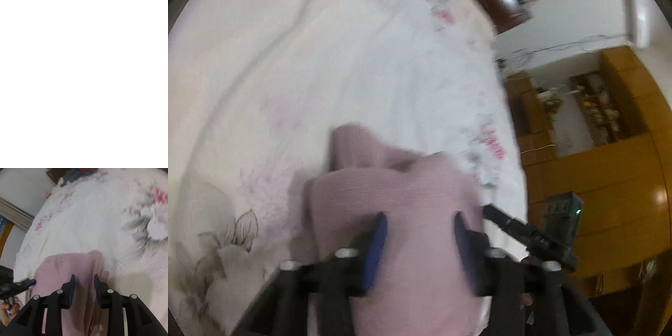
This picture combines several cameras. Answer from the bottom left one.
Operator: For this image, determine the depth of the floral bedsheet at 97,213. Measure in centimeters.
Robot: 24.9cm
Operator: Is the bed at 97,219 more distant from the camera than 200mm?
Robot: yes
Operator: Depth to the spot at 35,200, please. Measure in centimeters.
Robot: 114.4cm
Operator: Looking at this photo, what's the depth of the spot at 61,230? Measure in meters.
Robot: 0.332m
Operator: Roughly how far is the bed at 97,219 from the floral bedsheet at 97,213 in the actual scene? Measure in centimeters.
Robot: 3.4cm
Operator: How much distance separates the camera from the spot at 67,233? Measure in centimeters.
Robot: 29.8cm
